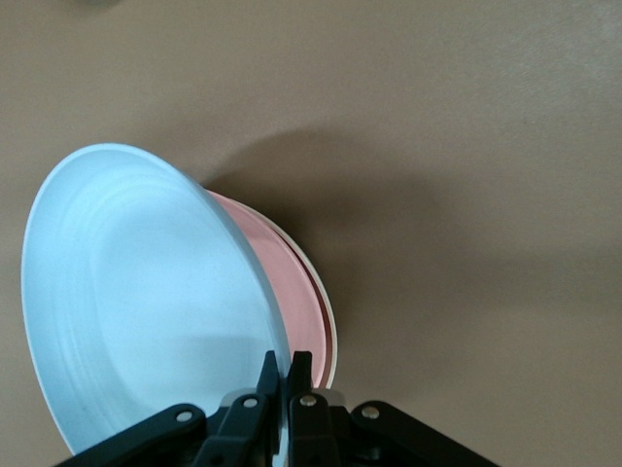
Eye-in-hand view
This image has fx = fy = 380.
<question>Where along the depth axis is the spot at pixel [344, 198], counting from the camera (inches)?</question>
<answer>Maybe 9.7 in.</answer>
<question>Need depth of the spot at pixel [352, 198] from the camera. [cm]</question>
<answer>The camera is 24.4 cm from the spot at pixel [352, 198].</answer>
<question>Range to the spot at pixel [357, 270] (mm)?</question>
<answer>Roughly 254 mm.</answer>
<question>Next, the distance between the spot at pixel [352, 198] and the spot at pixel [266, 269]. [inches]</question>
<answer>About 2.8 in.</answer>
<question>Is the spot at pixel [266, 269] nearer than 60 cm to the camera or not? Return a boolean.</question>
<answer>true</answer>
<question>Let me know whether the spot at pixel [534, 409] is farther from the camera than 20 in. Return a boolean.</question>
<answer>false</answer>
